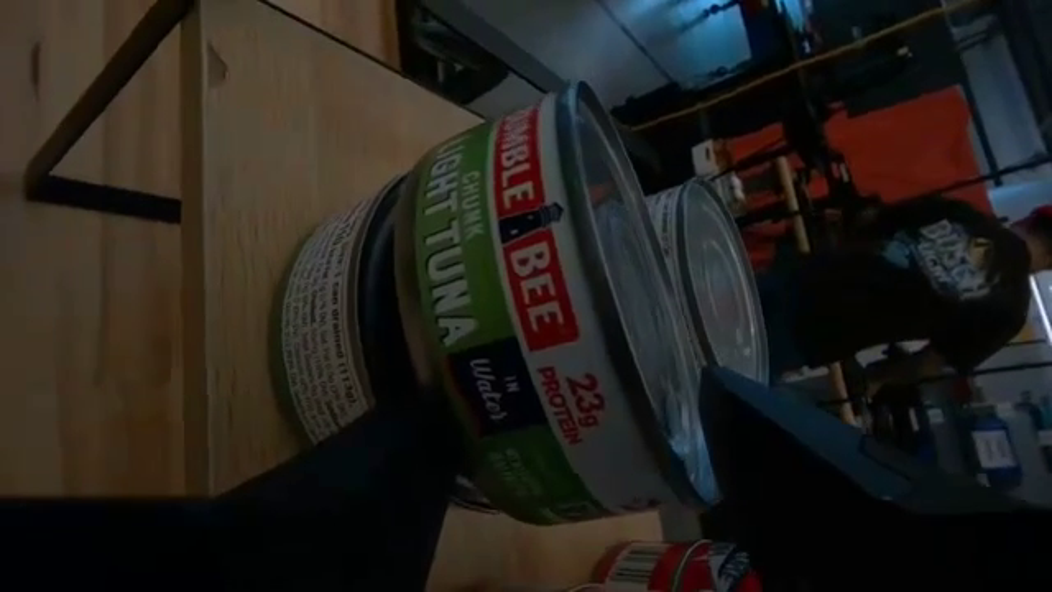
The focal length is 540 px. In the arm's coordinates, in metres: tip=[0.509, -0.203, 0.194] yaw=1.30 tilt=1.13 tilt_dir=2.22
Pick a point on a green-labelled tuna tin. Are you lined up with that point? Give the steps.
Green-labelled tuna tin: at (526, 313)
Going straight down, the gripper lands at: (174, 472)
Offset right in the picture ≈ -0.028 m (measured parallel to the ground, though from here the point appears right of the landing spot)
Offset up in the picture ≈ 0.005 m
Picture right, in the arm's axes = (cos(yaw), sin(yaw)) = (cos(1.30), sin(1.30)) = (0.267, 0.964)
Picture up, in the arm's axes = (-sin(yaw), cos(yaw)) = (-0.964, 0.267)
Move = offset right · picture right + offset up · picture up = -0.028 · (0.267, 0.964) + 0.005 · (-0.964, 0.267) = (-0.012, -0.026) m
Target = tip + move = (0.509, -0.203) + (-0.012, -0.026) = (0.497, -0.229) m
Length of the move = √((-0.012)² + (-0.026)²) = 0.029 m
Lined up (within 0.02 m)? 0.029 ≥ 0.02, so no
